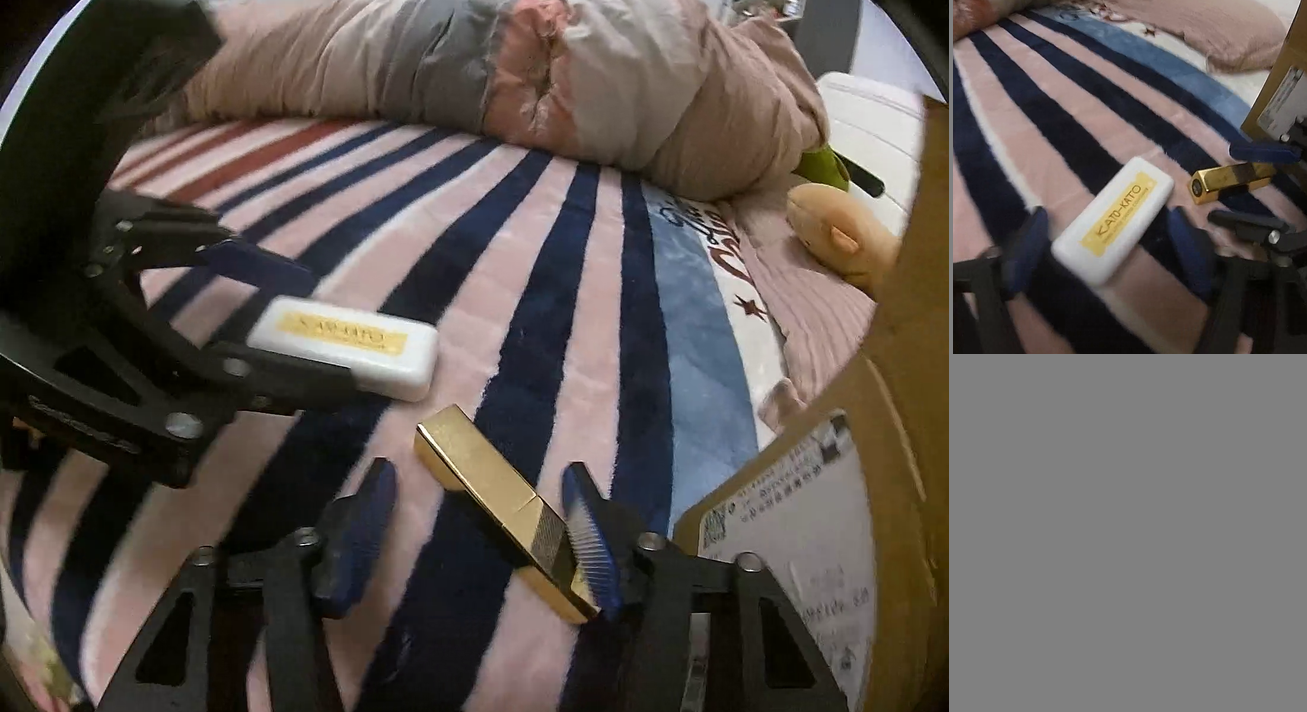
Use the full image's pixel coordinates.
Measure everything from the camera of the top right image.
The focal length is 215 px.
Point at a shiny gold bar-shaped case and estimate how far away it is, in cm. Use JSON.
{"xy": [1225, 181], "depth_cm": 13.4}
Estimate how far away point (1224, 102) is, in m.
0.222
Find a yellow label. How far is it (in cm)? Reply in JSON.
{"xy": [1113, 224], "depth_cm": 11.0}
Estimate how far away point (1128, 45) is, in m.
0.286
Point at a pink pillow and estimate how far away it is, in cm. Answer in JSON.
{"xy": [1232, 31], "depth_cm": 24.9}
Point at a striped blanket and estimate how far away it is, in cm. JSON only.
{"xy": [987, 111], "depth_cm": 17.6}
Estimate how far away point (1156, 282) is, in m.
0.105
